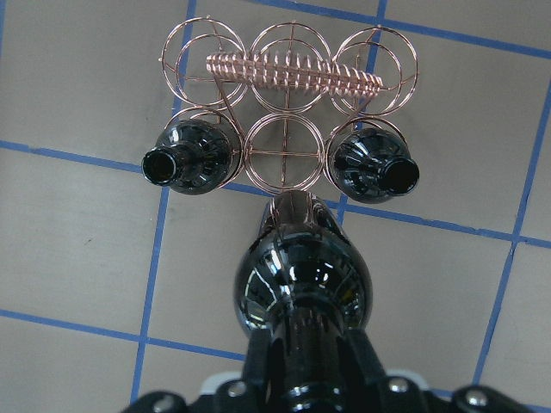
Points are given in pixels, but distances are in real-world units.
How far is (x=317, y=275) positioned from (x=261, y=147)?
1.179ft

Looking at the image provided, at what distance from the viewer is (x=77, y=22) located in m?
0.509

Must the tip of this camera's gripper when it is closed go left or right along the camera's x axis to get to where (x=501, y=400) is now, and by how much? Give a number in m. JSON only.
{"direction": "right", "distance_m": 0.047}

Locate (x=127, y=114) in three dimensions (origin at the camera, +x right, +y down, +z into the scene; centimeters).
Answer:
(-20.1, -11.9, 52.4)

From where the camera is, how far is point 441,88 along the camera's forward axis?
51.1cm

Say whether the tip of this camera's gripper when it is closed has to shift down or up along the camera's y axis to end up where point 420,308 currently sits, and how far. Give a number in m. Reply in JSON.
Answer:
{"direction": "down", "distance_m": 0.086}

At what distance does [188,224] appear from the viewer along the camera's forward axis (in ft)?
1.782

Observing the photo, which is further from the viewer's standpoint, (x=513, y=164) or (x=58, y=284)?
(x=58, y=284)

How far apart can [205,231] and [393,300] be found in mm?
276

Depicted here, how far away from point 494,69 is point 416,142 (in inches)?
5.25

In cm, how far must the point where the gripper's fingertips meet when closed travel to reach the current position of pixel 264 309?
3.3

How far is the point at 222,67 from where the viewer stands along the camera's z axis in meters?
0.211

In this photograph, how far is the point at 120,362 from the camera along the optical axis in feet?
1.882

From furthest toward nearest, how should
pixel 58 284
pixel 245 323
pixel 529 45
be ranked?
1. pixel 58 284
2. pixel 529 45
3. pixel 245 323

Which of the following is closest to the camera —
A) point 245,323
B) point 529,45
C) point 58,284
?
point 245,323

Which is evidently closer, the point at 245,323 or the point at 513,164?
the point at 245,323

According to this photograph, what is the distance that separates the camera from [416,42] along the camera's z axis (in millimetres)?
504

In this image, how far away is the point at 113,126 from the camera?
1.729 feet

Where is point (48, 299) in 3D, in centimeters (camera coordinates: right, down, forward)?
(-32.9, 13.6, 56.3)

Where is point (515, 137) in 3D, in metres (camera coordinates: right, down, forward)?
(0.307, -0.087, 0.518)

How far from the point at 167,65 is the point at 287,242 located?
15.59 inches

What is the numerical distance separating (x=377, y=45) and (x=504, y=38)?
6.36 inches

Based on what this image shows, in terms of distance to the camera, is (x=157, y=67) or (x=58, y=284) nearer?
(x=157, y=67)

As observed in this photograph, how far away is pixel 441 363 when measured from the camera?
1.851 ft

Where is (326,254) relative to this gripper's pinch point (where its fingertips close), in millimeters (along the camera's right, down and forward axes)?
(12, -36, 34)

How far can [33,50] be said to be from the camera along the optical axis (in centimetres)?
51.5

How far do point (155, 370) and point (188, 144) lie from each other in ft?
1.276
